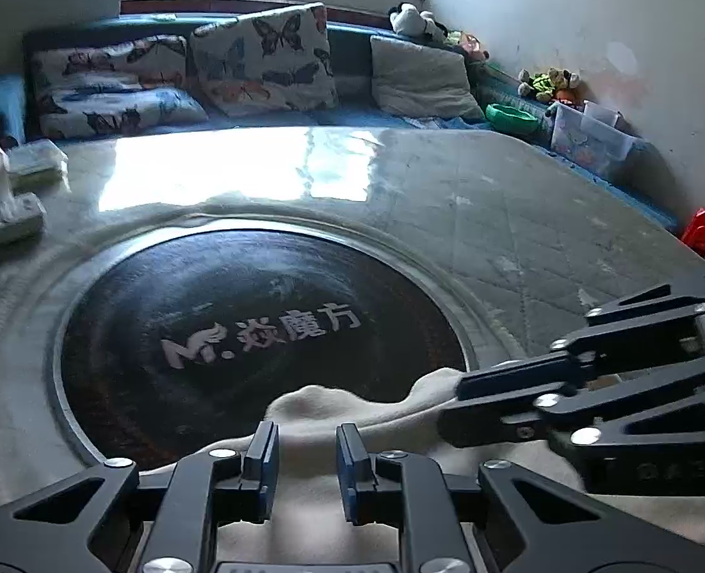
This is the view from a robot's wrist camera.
Where along the depth axis is the spot at [194, 526], counting from the camera? 68mm
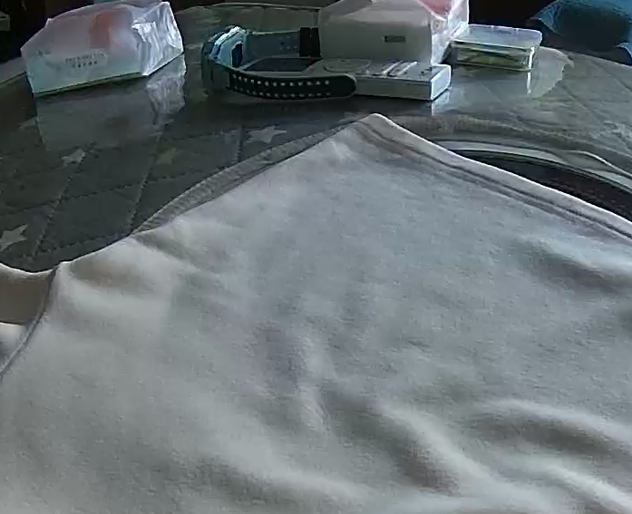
Where along the depth axis is the spot at [359, 424], counting from the camera? 215mm
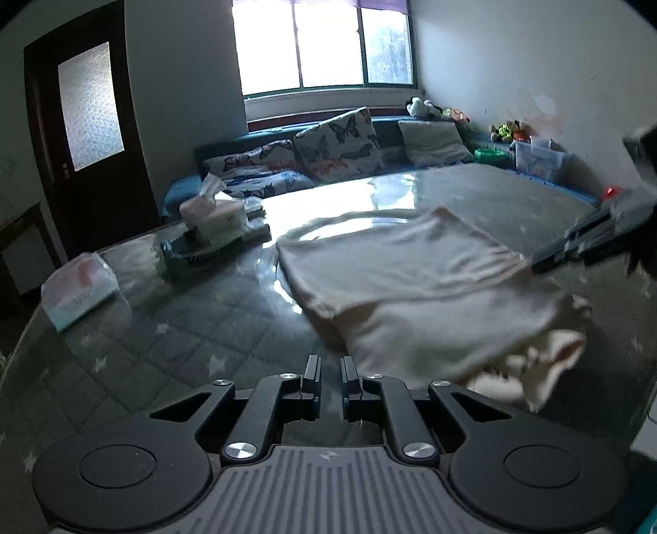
Where along the depth axis is the spot at [253, 133], counting from the camera? 1930mm
